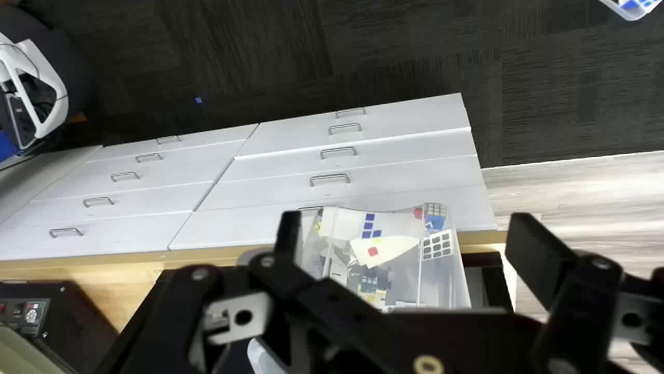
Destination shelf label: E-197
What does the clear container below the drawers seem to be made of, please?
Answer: It seems to be made of clear plastic.
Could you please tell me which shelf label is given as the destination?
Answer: E-197
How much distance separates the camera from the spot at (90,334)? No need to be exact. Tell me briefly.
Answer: It's 1044 millimeters away.
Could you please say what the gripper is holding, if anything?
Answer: Nothing that can be seen.
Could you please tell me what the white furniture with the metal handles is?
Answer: It is a set of white drawers.
